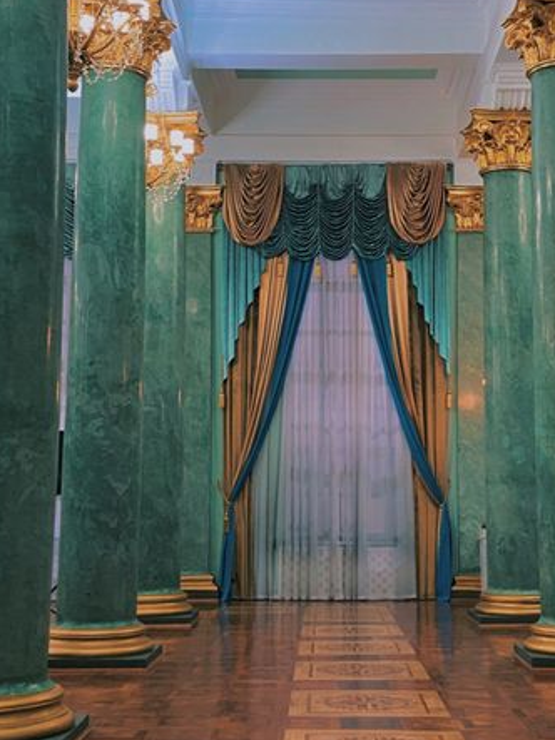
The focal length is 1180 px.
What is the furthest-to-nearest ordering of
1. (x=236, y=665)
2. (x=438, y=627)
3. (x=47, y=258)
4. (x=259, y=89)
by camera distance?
(x=259, y=89) > (x=438, y=627) > (x=236, y=665) > (x=47, y=258)

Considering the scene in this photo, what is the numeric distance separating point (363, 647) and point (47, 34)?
5.17m

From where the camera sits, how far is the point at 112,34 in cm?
723

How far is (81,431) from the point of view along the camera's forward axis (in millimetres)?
7503

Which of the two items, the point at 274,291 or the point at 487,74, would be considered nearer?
the point at 487,74

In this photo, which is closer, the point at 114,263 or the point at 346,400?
the point at 114,263

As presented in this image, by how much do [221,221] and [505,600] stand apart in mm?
5750

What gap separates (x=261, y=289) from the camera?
43.8 feet

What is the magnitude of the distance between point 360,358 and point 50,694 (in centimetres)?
882

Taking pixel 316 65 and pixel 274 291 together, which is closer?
pixel 316 65

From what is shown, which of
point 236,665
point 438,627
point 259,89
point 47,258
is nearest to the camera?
point 47,258

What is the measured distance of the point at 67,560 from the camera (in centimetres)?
751

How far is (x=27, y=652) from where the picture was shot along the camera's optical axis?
497 centimetres

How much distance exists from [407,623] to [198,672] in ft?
11.4

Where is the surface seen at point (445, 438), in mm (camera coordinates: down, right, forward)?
(765, 1891, 13201)

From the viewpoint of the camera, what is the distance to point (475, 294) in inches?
517

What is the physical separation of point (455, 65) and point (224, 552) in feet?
18.7

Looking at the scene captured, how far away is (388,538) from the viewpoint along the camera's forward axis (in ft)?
43.5

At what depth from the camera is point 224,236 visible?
13.5 metres

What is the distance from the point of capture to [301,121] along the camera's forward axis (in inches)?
527

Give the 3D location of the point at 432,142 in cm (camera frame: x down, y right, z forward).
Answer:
(-262, 178, 1340)

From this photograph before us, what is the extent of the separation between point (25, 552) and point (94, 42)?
11.7 feet

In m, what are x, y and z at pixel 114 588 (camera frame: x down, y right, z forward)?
(1.37, -1.02, 7.51)
